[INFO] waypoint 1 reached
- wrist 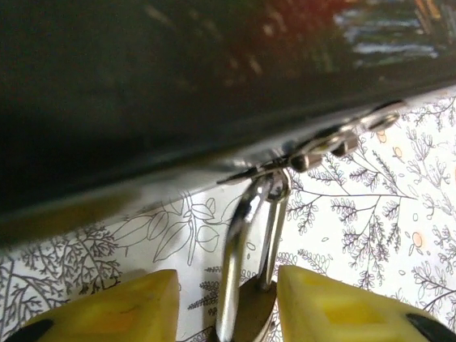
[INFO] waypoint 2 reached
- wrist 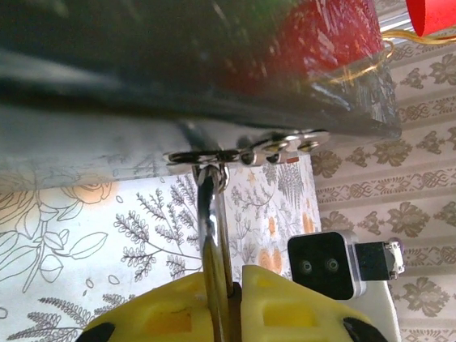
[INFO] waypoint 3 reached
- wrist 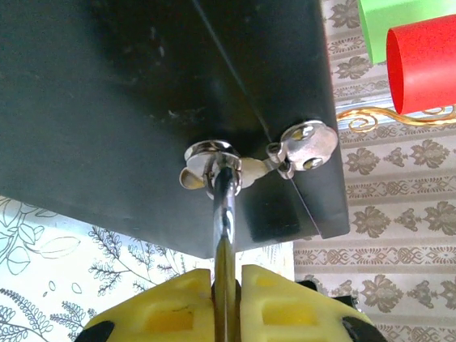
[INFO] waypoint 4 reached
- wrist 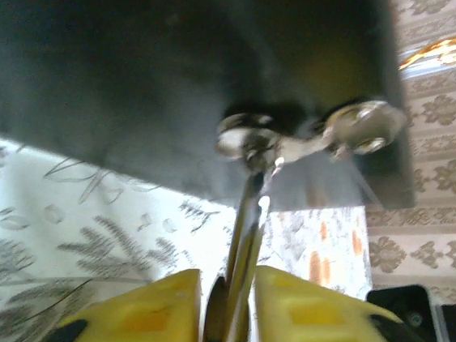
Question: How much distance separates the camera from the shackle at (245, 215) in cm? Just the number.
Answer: 8

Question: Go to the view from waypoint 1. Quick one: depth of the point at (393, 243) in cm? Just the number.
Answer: 17

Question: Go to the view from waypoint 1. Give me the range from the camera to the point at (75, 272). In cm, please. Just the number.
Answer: 9

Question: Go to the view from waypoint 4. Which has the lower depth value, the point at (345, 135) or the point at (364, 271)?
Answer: point at (345, 135)

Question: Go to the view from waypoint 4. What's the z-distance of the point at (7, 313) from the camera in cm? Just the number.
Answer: 7

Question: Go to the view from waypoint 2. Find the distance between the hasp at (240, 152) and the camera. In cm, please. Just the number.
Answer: 8

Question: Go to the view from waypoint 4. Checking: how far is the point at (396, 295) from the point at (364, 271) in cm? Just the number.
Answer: 33

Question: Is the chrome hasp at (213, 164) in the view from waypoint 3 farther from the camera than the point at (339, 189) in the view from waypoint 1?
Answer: no

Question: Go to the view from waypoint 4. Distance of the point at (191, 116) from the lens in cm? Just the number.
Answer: 7

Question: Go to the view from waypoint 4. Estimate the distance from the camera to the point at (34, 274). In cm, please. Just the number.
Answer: 8

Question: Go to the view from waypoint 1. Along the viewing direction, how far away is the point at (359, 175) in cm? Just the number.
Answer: 17

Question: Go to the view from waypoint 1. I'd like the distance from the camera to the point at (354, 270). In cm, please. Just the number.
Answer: 15

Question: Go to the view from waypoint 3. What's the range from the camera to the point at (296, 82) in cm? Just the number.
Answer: 7

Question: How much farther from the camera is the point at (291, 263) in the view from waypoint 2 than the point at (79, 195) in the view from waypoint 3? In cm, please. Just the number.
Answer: 10

